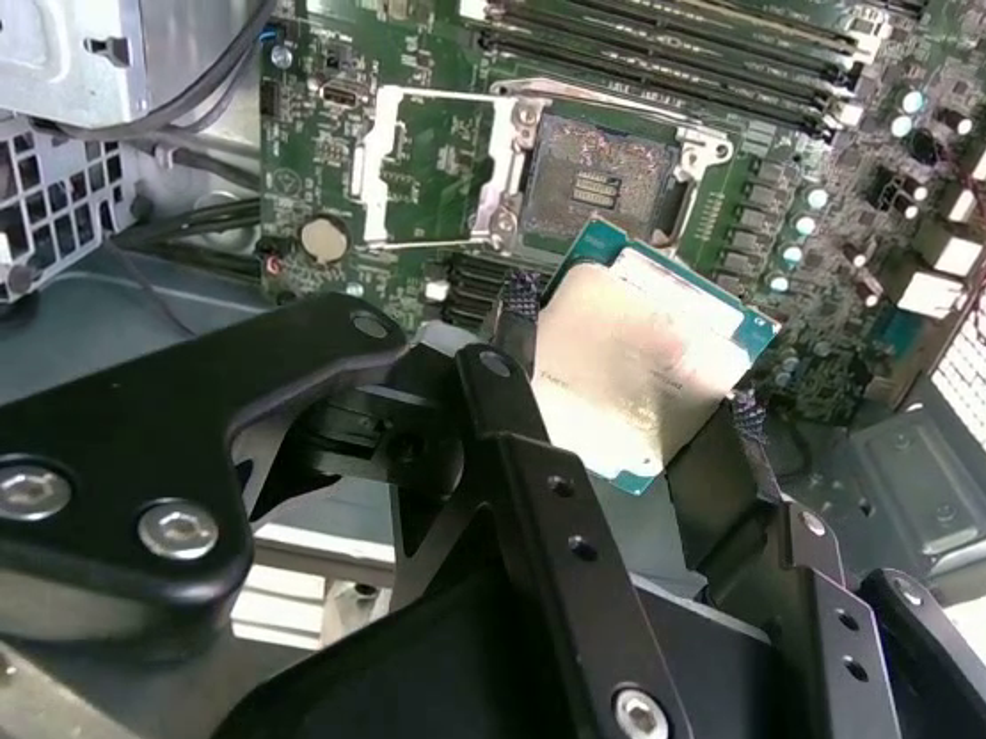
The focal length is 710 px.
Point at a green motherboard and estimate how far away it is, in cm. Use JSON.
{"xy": [448, 137], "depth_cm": 29.4}
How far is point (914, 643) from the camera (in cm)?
10.4
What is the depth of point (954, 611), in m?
0.240
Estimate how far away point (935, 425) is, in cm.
29.9
